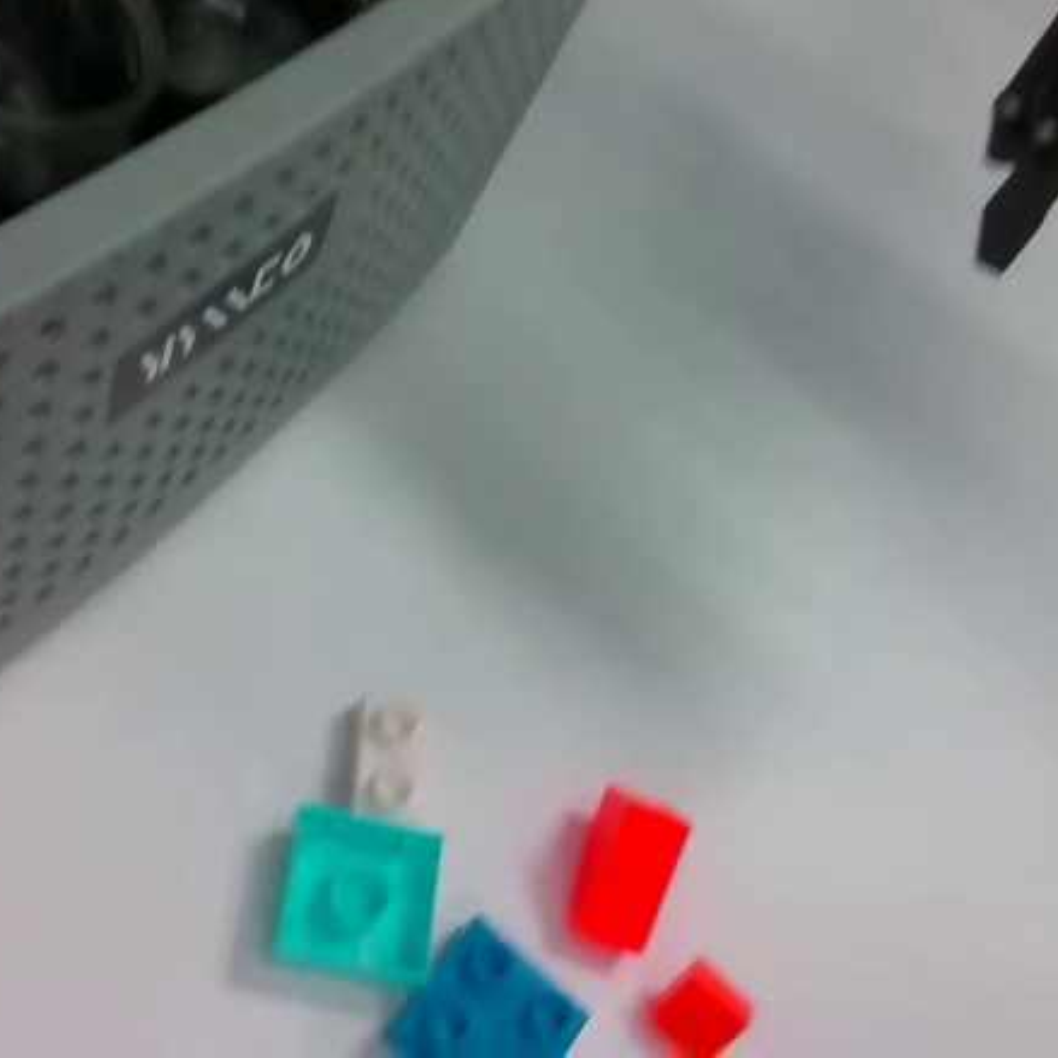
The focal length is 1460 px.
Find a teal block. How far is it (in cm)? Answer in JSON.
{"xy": [357, 890], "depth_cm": 30.8}
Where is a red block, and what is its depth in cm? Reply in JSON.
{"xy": [632, 868], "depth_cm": 32.2}
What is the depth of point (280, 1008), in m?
0.298
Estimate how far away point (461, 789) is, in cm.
33.6
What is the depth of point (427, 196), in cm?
33.2
